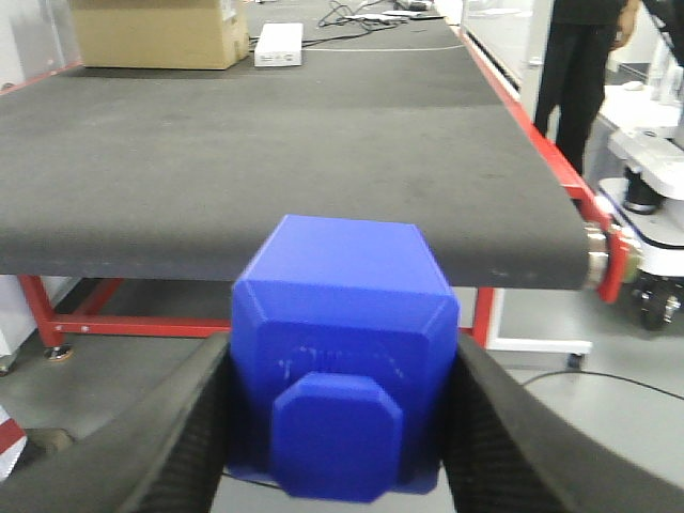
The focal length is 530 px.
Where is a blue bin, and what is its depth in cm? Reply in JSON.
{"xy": [345, 305], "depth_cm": 9.6}
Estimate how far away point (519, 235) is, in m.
0.688
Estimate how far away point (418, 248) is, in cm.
13.3
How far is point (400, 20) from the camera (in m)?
2.495
